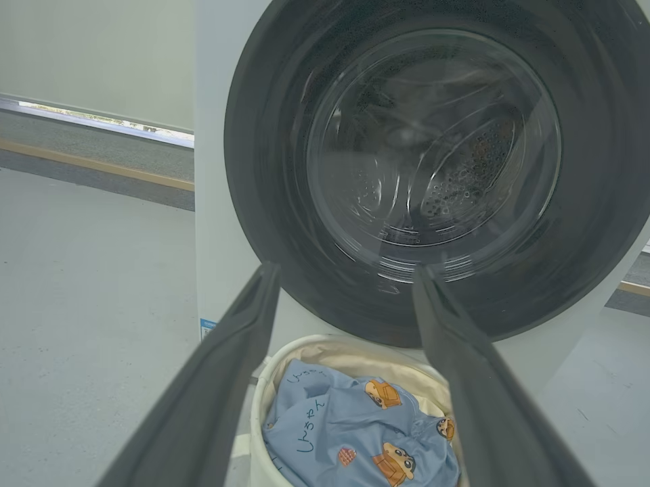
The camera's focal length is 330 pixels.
Seen from the camera, the perforated steel drum seen at [464, 176] lies at a depth of 423 mm.
From the viewpoint of this photo, the point at [77, 339] is 716 mm away.
Out of the point at [491, 360] and the point at [250, 235], the one further from the camera is the point at [250, 235].
From where the picture was taken, the point at [551, 167] is about 372 mm away.
Measured from the camera, the point at [621, 303] sits behind the point at [560, 150] by 770 mm.
